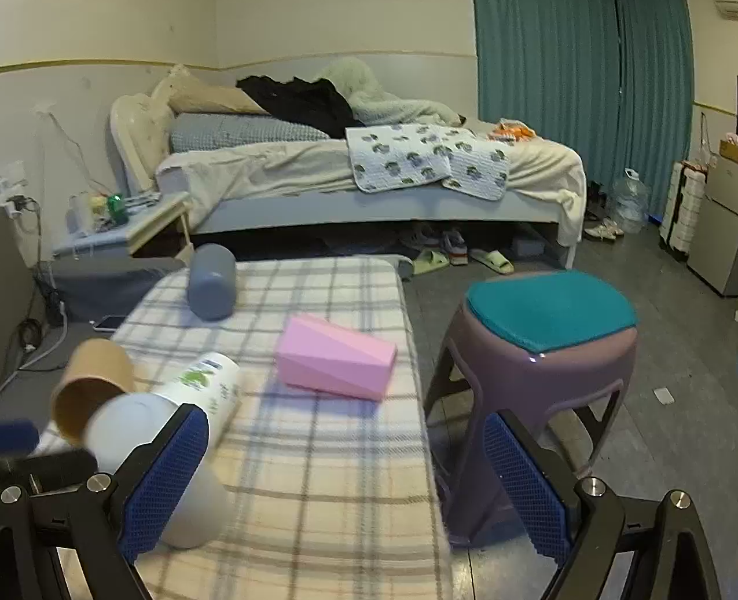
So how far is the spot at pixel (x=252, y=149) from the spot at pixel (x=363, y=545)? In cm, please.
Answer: 153.1 cm
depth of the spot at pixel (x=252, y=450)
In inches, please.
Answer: 10.5 in
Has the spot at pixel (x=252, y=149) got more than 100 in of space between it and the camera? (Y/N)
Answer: N
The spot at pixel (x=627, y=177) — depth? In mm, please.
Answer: 2023 mm
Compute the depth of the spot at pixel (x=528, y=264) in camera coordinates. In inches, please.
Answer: 66.1 in
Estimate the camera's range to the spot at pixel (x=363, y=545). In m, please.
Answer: 0.198 m
